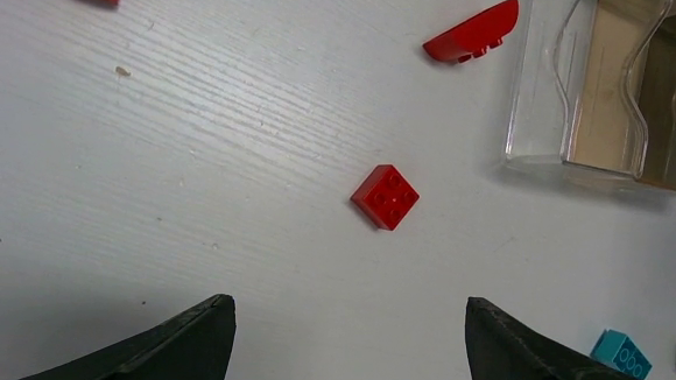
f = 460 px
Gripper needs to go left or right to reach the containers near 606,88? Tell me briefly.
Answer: Easy: right.
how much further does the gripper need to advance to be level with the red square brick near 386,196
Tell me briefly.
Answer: 0.138 m ahead.
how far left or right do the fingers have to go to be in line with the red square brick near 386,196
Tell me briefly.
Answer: Estimate: 0.019 m right.
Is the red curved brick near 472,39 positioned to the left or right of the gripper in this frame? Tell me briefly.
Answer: right
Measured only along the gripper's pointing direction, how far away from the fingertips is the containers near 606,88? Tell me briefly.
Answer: 0.291 m forward.
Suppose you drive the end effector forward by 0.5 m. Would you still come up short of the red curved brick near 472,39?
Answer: No
